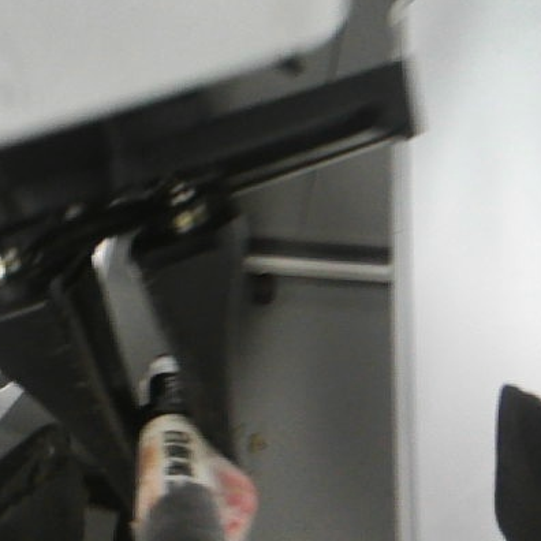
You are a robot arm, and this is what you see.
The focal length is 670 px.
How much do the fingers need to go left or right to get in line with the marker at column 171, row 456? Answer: 0.027 metres to the left
